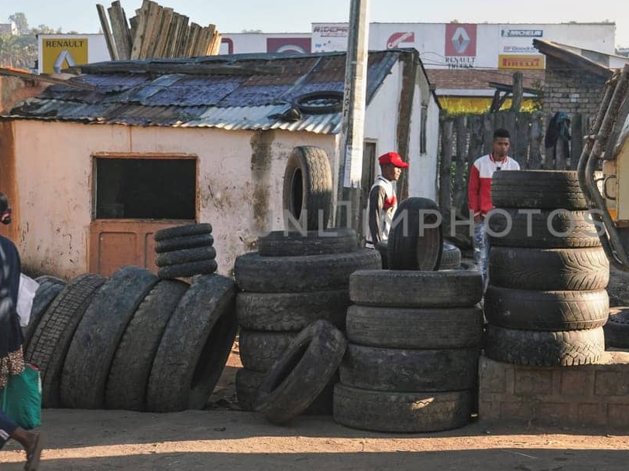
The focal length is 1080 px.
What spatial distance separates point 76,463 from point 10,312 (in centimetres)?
106

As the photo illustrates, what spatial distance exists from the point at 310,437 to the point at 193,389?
4.68 ft

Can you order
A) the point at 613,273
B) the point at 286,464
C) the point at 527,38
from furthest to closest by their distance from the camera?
1. the point at 527,38
2. the point at 613,273
3. the point at 286,464

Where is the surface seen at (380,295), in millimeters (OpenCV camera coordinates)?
(468, 421, 7597)

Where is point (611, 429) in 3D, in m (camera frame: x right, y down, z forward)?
(2.07, 1.36, 7.36)

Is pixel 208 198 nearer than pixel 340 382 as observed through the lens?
No

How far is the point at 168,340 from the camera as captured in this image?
815cm

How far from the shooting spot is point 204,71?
50.3 feet

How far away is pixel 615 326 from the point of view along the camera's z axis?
1034 centimetres

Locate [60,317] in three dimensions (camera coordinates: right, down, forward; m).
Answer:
(-1.90, 0.62, 8.35)

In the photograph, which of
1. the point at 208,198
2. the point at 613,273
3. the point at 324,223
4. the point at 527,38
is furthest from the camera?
the point at 527,38

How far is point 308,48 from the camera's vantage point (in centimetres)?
5210

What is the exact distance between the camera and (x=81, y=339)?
820 cm

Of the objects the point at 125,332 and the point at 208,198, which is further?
the point at 208,198

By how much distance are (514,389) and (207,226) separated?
131 inches

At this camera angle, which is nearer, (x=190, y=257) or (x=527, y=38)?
(x=190, y=257)

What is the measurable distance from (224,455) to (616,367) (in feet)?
9.03

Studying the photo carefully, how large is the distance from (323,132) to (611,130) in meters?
6.31

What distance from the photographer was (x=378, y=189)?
10.3 metres

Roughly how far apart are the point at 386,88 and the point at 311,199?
7.20m

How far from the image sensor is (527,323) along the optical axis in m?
7.36

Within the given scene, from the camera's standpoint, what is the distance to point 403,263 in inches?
319

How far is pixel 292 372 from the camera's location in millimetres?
7594
